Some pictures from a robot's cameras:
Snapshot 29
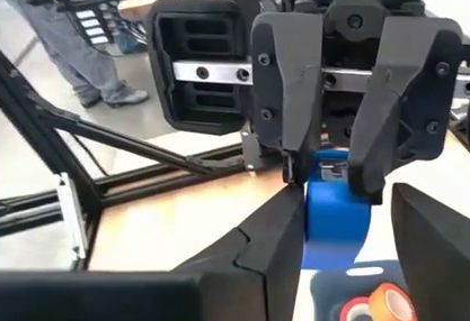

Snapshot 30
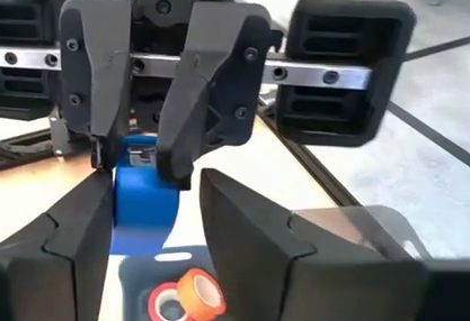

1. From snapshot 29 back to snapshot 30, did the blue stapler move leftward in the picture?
yes
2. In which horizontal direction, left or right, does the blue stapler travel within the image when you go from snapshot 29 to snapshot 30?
left
